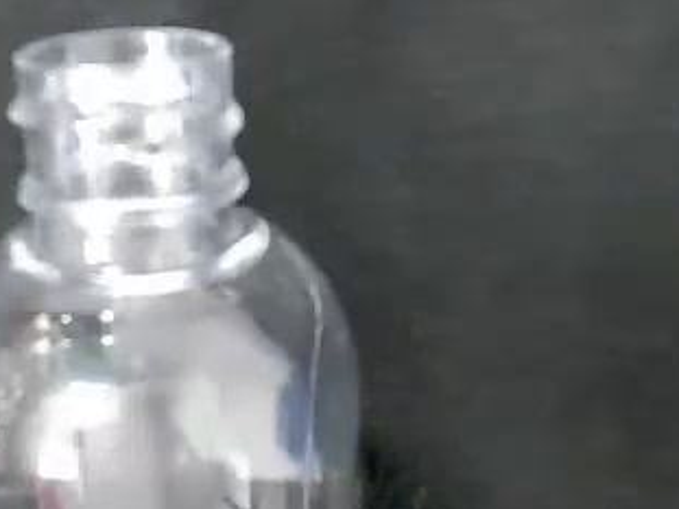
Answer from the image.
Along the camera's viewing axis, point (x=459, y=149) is 104 mm out.
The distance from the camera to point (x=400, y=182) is 105 mm.
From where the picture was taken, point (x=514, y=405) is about 115 mm away.
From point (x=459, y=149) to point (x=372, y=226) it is 12 mm.
